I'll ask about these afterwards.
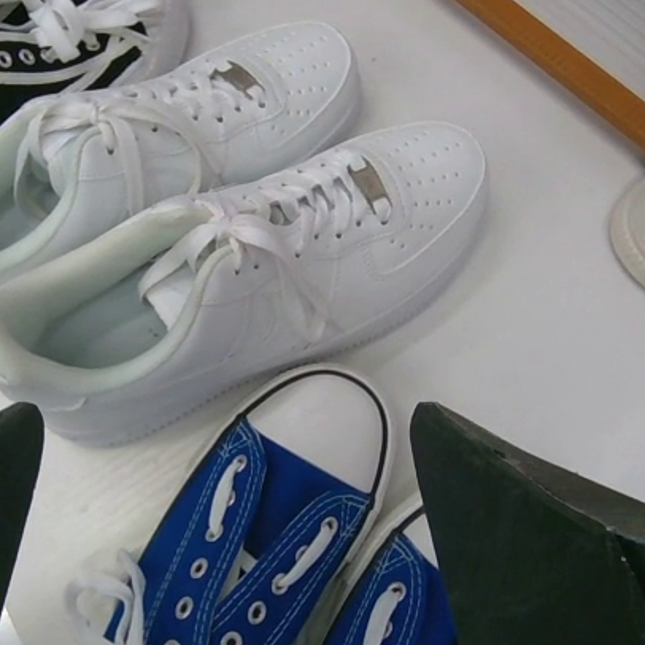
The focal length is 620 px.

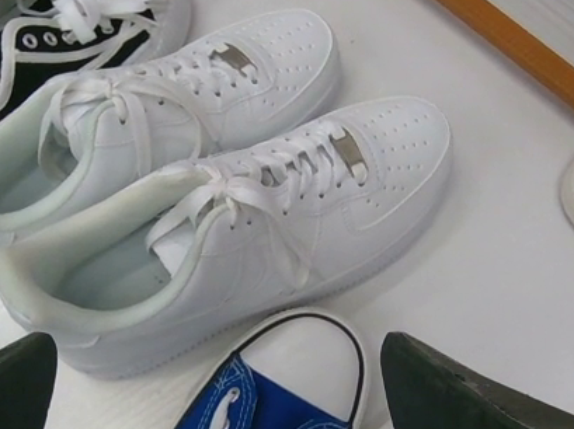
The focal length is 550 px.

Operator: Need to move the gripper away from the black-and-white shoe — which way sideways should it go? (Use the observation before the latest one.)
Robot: right
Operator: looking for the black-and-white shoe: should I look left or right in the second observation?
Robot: left
